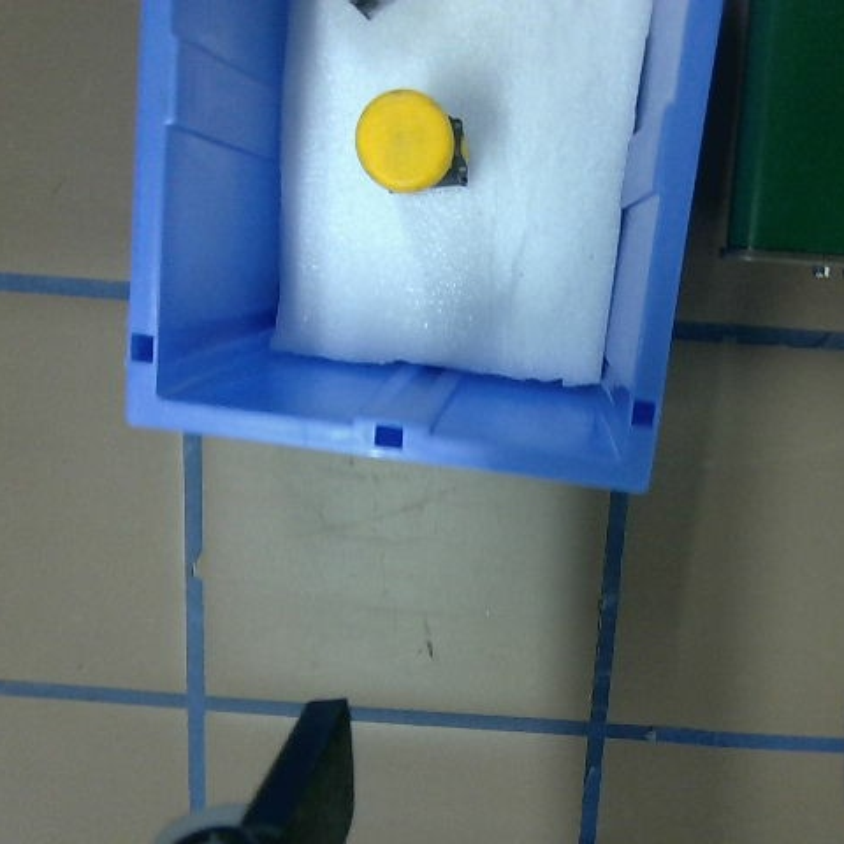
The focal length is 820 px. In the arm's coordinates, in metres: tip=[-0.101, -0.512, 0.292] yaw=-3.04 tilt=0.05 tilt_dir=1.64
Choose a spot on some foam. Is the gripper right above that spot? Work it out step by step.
Foam: pixel (484, 276)
Spot straight below the gripper: (557, 439)
Offset right in the picture ≈ -0.035 m
Offset up in the picture ≈ 0.089 m
Picture right, in the arm's axes = (cos(yaw), sin(yaw)) = (cos(-3.04), sin(-3.04)) = (-0.995, -0.101)
Picture up, in the arm's axes = (-sin(yaw), cos(yaw)) = (0.101, -0.995)
Move = offset right × picture right + offset up × picture up = -0.035 × (-0.995, -0.101) + 0.089 × (0.101, -0.995) = (0.044, -0.085) m
Goal = tip + move = (-0.101, -0.512) + (0.044, -0.085) = (-0.057, -0.597) m
Distance to move = √(0.044² + (-0.085)²) = 0.096 m
Lined up (within 0.02 m)? 0.096 ≥ 0.02, so no
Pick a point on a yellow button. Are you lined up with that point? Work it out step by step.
Yellow button: pixel (403, 139)
Spot straight below the gripper: (557, 439)
Offset right in the picture ≈ -0.060 m
Offset up in the picture ≈ 0.141 m
Picture right, in the arm's axes = (cos(yaw), sin(yaw)) = (cos(-3.04), sin(-3.04)) = (-0.995, -0.101)
Picture up, in the arm's axes = (-sin(yaw), cos(yaw)) = (0.101, -0.995)
Move = offset right × picture right + offset up × picture up = -0.060 × (-0.995, -0.101) + 0.141 × (0.101, -0.995) = (0.074, -0.134) m
Goal = tip + move = (-0.101, -0.512) + (0.074, -0.134) = (-0.027, -0.646) m
Distance to move = √(0.074² + (-0.134)²) = 0.153 m
Lined up (within 0.02 m)? 0.153 ≥ 0.02, so no
